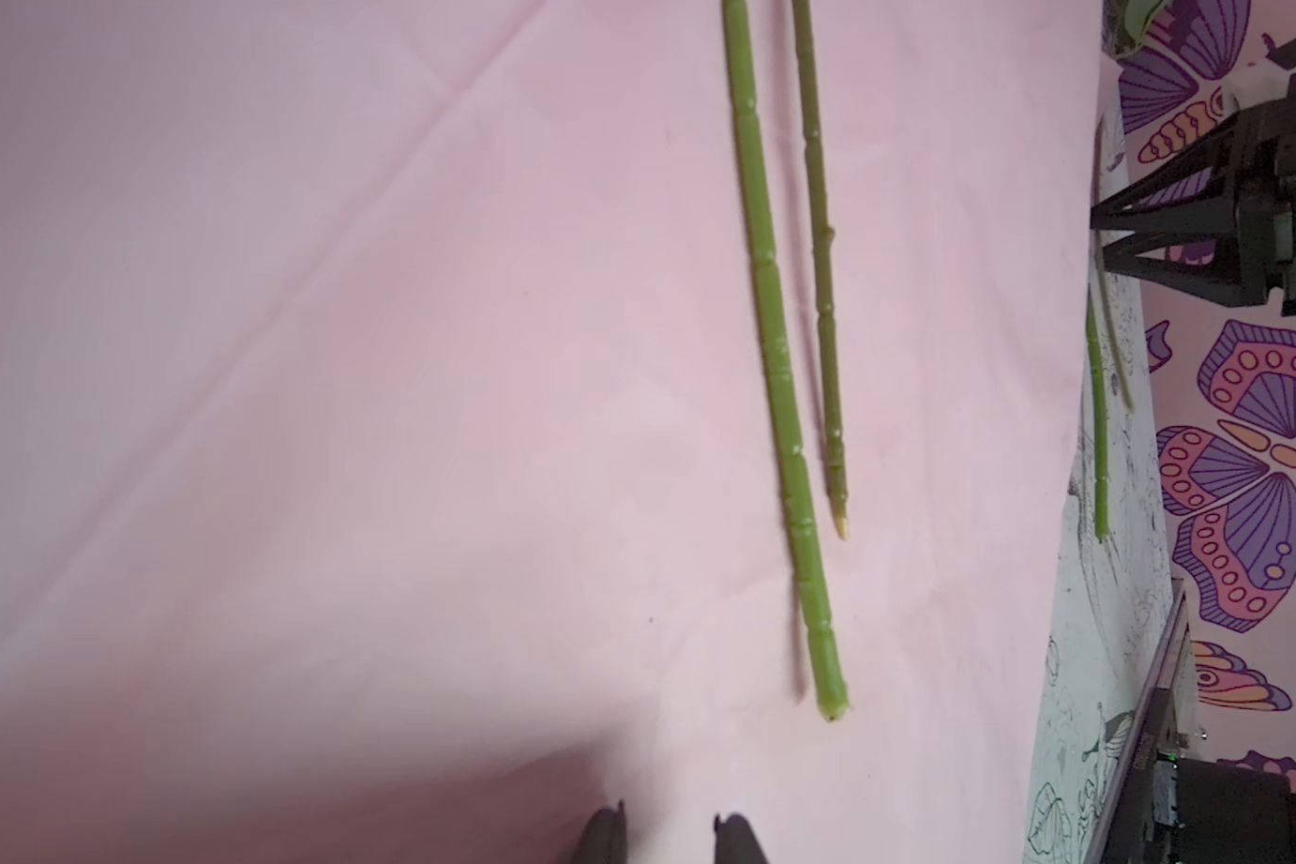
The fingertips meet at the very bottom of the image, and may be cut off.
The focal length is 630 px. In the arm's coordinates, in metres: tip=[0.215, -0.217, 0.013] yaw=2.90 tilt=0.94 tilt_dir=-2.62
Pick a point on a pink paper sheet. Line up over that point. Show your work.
Pink paper sheet: at (297, 556)
Going straight down, the gripper lands at: (621, 840)
Error right in the picture: about -0.050 m
Error up in the picture: about 0.041 m
Picture right, in the arm's axes = (cos(yaw), sin(yaw)) = (cos(2.90), sin(2.90)) = (-0.971, 0.239)
Picture up, in the arm's axes = (-sin(yaw), cos(yaw)) = (-0.239, -0.971)
Move = error right * picture right + error up * picture up = -0.050 * (-0.971, 0.239) + 0.041 * (-0.239, -0.971) = (0.039, -0.052) m
New position = tip + move = (0.215, -0.217) + (0.039, -0.052) = (0.254, -0.269) m
Distance to move = sqrt(0.039^2 + (-0.052)^2) = 0.065 m
Already lined up (within 0.02 m)? 0.065 >= 0.02, so no
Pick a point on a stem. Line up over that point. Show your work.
Stem: at (753, 181)
Going straight down, the gripper lands at: (621, 840)
Error right in the picture: about 0.026 m
Error up in the picture: about 0.112 m
Picture right, in the arm's axes = (cos(yaw), sin(yaw)) = (cos(2.90), sin(2.90)) = (-0.971, 0.239)
Picture up, in the arm's axes = (-sin(yaw), cos(yaw)) = (-0.239, -0.971)
Move = error right * picture right + error up * picture up = 0.026 * (-0.971, 0.239) + 0.112 * (-0.239, -0.971) = (-0.052, -0.103) m
New position = tip + move = (0.215, -0.217) + (-0.052, -0.103) = (0.163, -0.320) m
Distance to move = sqrt((-0.052)^2 + (-0.103)^2) = 0.115 m
Already lined up (within 0.02 m)? 0.115 >= 0.02, so no
